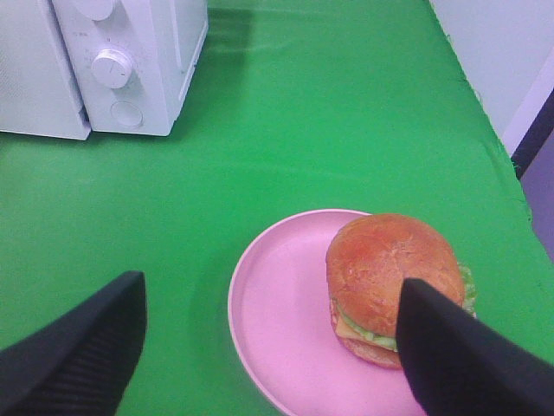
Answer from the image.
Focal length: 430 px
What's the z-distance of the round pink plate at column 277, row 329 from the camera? It's roughly 36.8 centimetres from the lens.
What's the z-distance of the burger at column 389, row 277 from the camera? It's roughly 30.8 centimetres from the lens.
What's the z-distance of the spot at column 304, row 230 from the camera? It's roughly 43.6 centimetres from the lens.
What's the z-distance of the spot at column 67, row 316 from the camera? It's roughly 8.5 centimetres from the lens.
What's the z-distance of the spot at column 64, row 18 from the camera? It's roughly 42.7 centimetres from the lens.
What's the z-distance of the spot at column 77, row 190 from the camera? It's roughly 47.6 centimetres from the lens.
